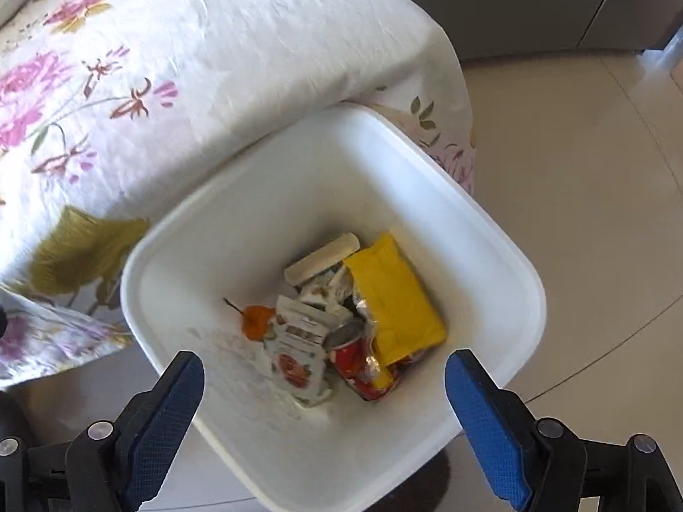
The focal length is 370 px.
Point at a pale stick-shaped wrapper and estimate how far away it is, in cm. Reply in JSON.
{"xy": [322, 257], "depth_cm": 42.1}
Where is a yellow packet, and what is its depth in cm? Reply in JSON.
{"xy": [398, 296], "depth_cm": 35.9}
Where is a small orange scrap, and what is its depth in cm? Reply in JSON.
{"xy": [257, 317], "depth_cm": 39.2}
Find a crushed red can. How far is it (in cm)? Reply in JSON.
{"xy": [353, 358], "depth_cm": 35.8}
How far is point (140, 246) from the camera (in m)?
0.225
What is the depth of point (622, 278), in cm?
44.8
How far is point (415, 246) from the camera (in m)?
0.316
